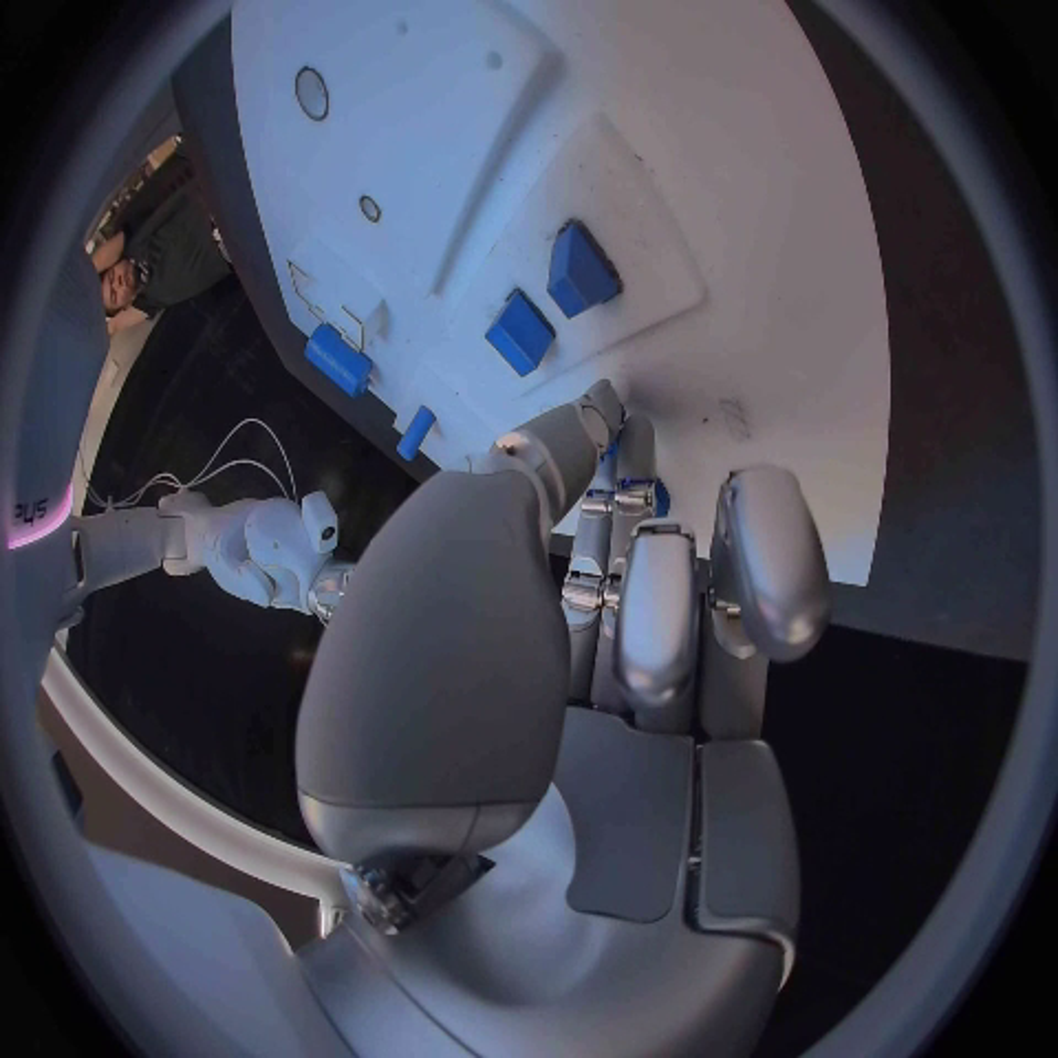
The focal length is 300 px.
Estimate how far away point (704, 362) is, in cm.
9.2
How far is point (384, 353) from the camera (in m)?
0.205
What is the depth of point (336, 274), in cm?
13.3
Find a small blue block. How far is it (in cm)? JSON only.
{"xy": [519, 331], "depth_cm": 10.2}
